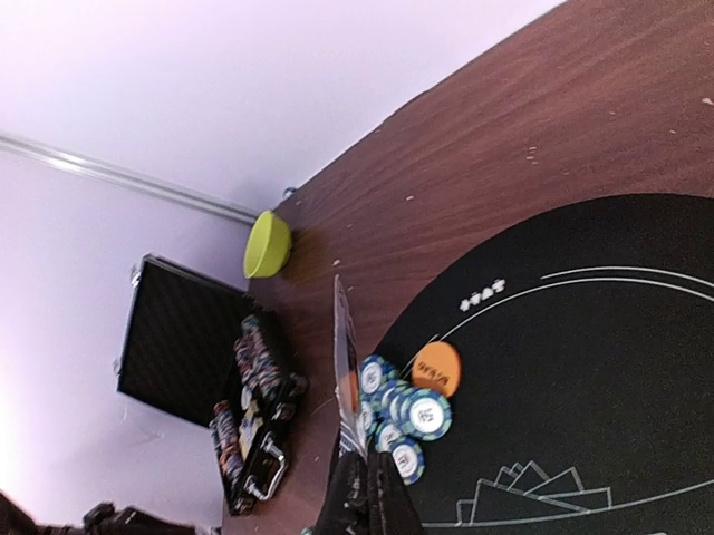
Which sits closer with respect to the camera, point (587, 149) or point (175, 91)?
point (587, 149)

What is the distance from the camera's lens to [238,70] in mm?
415

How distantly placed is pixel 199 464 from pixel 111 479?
0.657 ft

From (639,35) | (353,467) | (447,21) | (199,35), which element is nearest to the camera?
(353,467)

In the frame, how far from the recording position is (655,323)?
156mm

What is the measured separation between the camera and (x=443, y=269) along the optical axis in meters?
0.31

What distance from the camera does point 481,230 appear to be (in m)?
0.28

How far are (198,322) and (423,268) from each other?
0.45 meters

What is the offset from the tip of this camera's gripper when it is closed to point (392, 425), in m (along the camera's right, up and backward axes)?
(0.023, -0.080, -0.206)

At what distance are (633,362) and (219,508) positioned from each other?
842mm

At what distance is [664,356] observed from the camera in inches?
5.79

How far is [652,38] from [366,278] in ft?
1.14

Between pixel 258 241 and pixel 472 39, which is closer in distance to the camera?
pixel 472 39

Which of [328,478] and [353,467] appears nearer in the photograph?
[353,467]

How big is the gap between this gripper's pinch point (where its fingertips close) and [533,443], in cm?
15.5

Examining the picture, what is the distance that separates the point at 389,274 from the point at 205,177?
0.51m

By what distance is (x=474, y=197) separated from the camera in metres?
0.30

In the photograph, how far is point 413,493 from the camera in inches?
10.26

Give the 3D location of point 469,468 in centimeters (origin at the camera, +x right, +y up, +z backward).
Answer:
(7.3, -14.0, -22.8)

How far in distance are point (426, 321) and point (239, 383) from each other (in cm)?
44.8

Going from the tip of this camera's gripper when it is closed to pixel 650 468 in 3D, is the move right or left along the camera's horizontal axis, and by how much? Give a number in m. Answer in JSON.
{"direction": "right", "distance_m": 0.144}

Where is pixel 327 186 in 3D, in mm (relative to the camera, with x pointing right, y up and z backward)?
(-52, 116, -553)

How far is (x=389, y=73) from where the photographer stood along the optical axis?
39.4 centimetres

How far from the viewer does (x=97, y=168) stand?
0.65m

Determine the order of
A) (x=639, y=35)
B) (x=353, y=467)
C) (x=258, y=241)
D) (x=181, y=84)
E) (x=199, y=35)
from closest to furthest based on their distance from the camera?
1. (x=353, y=467)
2. (x=639, y=35)
3. (x=199, y=35)
4. (x=181, y=84)
5. (x=258, y=241)

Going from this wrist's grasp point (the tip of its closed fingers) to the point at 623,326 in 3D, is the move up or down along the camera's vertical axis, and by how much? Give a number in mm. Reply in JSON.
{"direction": "up", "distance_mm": 21}

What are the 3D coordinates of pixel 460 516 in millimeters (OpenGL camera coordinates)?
(68, -176, -219)
